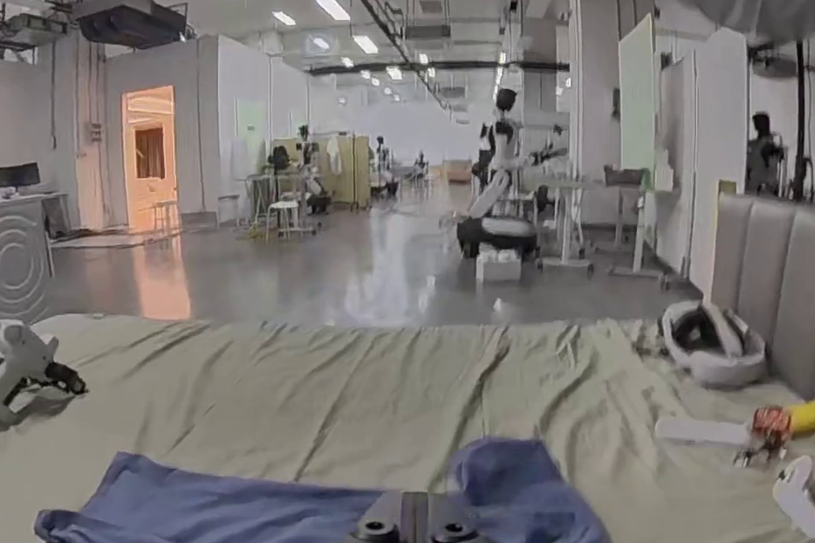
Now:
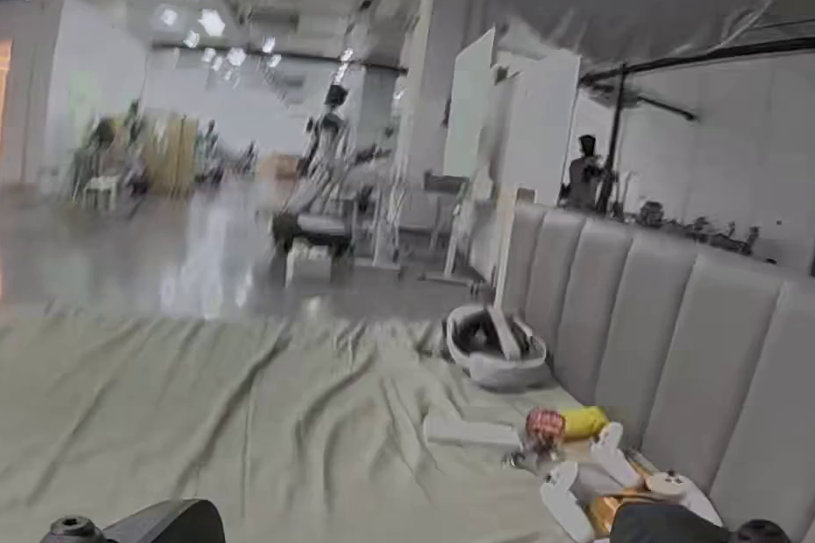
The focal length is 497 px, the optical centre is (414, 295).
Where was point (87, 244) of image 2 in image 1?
[272, 261]
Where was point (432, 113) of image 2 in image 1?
[600, 107]
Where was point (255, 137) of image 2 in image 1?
[423, 147]
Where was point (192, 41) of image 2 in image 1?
[348, 63]
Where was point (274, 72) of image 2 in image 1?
[433, 82]
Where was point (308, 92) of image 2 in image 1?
[470, 99]
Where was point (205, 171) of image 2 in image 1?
[380, 184]
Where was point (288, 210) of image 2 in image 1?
[471, 216]
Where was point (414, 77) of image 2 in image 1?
[575, 72]
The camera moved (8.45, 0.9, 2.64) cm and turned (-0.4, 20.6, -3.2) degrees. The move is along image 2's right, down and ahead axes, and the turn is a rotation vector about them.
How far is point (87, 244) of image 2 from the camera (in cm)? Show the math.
In image 1: (272, 261)
Lens distortion: too large to triangulate
Depth ≈ 390.2 cm
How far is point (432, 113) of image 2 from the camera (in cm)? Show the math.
In image 1: (600, 107)
Lens distortion: too large to triangulate
Depth ≈ 592.8 cm
